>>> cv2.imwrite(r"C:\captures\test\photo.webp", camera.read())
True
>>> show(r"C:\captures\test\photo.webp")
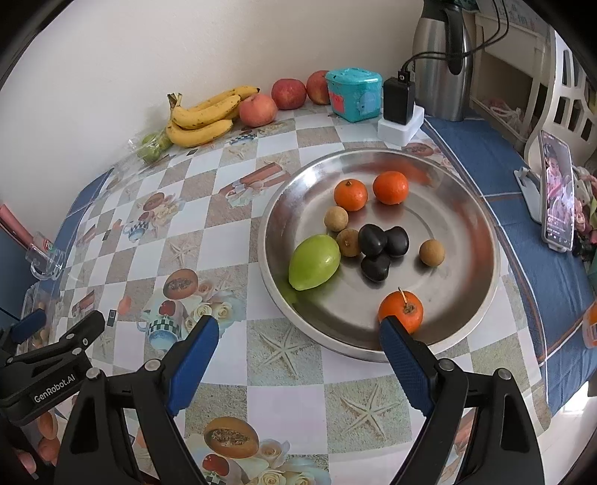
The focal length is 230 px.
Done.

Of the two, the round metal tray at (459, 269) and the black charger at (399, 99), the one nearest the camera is the round metal tray.
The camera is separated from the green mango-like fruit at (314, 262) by 19.2 cm.
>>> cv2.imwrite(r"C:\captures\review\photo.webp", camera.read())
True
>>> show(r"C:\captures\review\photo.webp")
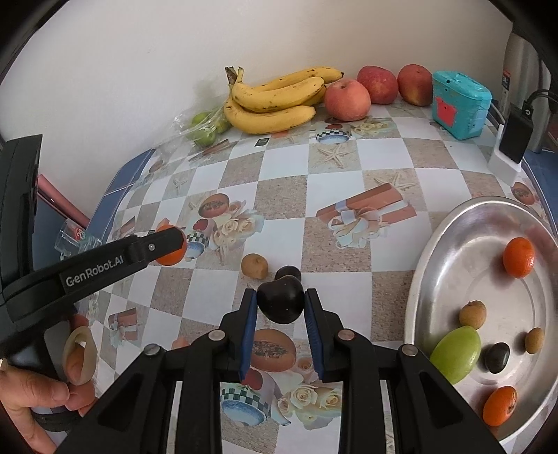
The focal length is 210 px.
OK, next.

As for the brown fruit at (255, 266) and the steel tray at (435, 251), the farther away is the brown fruit.
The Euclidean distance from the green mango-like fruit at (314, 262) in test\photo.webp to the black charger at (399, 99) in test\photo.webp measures 26.5 cm.
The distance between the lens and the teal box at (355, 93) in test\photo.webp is 29.5 cm.
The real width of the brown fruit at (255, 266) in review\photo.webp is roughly 2.7 cm.
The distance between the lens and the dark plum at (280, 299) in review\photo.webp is 11.8 cm.
